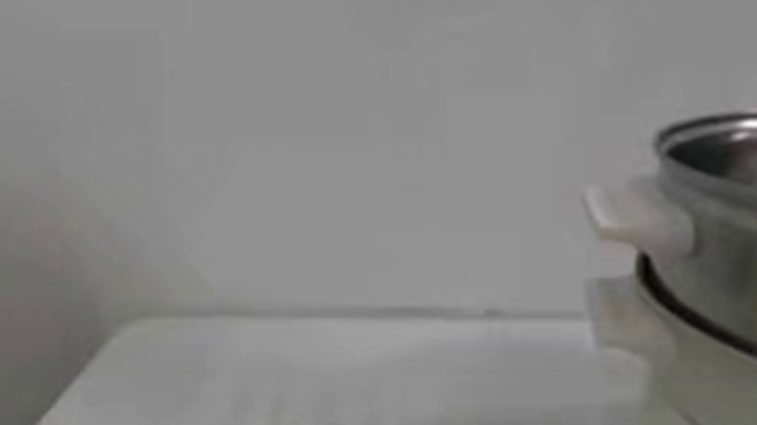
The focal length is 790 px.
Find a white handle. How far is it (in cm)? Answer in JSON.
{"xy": [638, 219], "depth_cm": 38.9}
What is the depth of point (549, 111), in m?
0.696
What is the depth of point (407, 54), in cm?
68.7
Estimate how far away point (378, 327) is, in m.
0.746
